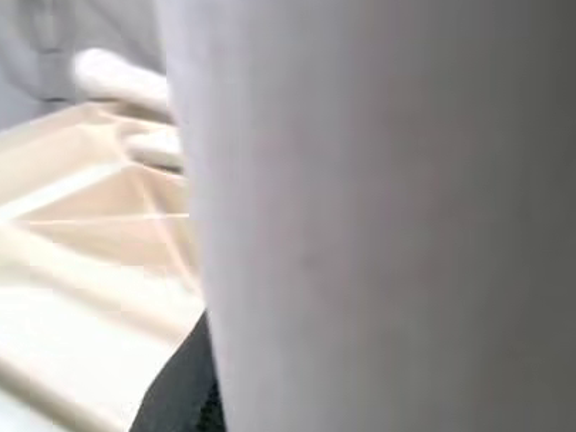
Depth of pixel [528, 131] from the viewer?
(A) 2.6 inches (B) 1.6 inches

(B)

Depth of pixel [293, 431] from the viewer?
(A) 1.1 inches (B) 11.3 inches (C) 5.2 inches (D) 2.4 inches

(D)

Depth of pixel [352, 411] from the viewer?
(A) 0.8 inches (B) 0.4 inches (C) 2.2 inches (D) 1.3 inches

(C)

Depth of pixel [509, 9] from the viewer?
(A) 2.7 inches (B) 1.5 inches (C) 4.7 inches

(B)

